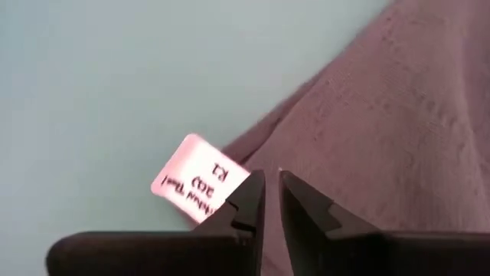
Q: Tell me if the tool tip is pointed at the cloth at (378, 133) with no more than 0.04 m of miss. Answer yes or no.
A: no
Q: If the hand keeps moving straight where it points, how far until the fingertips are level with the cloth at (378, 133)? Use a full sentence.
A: The along-axis distance from the fingertips to the cloth at (378, 133) works out to 2.5 in.
